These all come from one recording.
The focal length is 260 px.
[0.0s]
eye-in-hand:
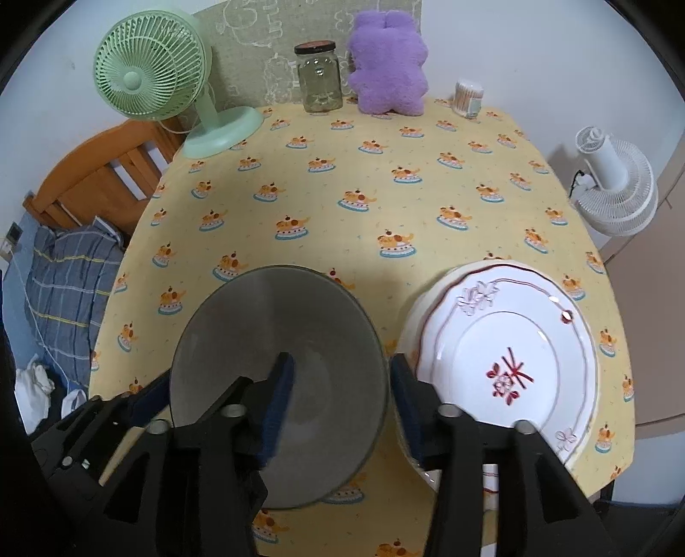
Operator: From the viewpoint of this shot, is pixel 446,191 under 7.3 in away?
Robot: no
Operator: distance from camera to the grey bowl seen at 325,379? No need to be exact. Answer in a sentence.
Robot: From the viewpoint of this photo, the grey bowl seen at 325,379 is 5 in away.
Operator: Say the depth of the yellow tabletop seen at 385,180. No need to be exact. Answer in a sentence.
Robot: The range from the camera to the yellow tabletop seen at 385,180 is 12 in.
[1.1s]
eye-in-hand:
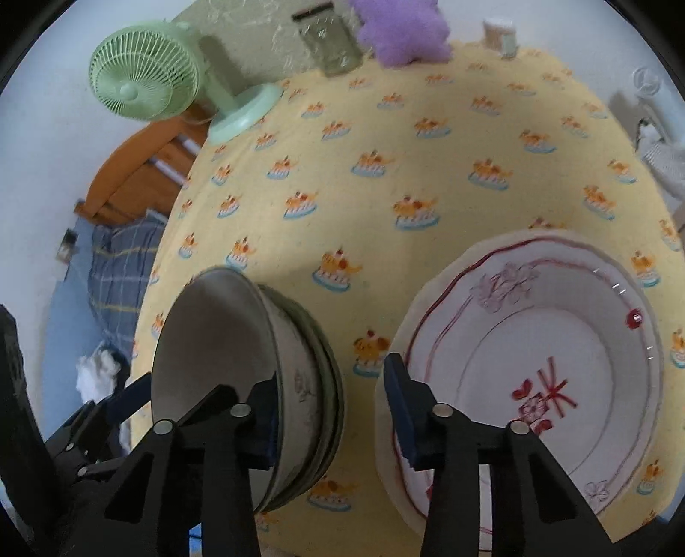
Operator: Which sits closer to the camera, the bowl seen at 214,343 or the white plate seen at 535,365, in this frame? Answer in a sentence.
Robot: Between the white plate seen at 535,365 and the bowl seen at 214,343, the nearer to the camera turns out to be the white plate.
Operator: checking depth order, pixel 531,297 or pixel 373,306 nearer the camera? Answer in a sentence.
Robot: Comparing pixel 531,297 and pixel 373,306, the smaller distance from the camera belongs to pixel 531,297.
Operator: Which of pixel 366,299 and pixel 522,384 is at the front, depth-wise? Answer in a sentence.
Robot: For pixel 366,299 versus pixel 522,384, closer to the camera is pixel 522,384.
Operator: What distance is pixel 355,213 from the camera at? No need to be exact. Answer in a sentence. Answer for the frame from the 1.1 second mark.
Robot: Along the camera's viewing axis, pixel 355,213 is 9 in out.
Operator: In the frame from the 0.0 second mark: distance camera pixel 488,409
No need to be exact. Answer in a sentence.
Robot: The distance between the lens and pixel 488,409 is 7 in.
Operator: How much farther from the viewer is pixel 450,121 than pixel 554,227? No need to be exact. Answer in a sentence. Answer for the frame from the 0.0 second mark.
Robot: Depth-wise, pixel 450,121 exceeds pixel 554,227 by 4 in.
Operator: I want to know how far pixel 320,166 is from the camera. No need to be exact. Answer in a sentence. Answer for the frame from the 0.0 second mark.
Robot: The camera sees pixel 320,166 at a depth of 13 in.
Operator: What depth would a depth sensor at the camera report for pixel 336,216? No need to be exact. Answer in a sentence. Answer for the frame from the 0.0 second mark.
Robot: The camera is separated from pixel 336,216 by 11 in.
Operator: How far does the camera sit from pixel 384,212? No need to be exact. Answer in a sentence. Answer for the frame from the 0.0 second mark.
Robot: The camera is separated from pixel 384,212 by 11 in.
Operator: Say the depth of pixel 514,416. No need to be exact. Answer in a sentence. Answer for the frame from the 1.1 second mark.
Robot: Along the camera's viewing axis, pixel 514,416 is 5 in out.
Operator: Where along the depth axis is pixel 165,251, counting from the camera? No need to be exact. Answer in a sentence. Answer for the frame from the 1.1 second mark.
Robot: Relative to the camera, pixel 165,251 sits at a depth of 13 in.
